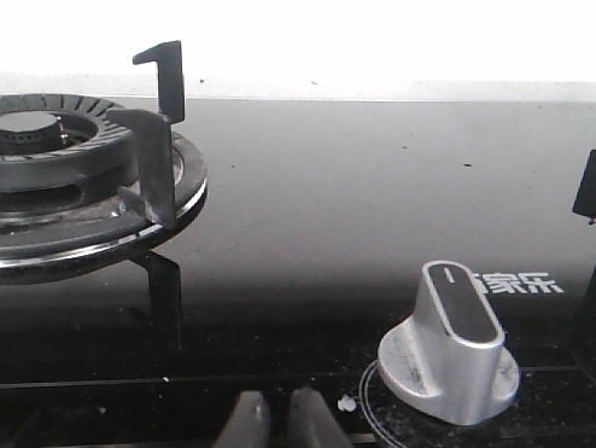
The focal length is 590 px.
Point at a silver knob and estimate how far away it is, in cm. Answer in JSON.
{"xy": [447, 365], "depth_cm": 17.1}
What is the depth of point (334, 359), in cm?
21.5
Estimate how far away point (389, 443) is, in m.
0.181
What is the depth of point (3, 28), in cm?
52.2
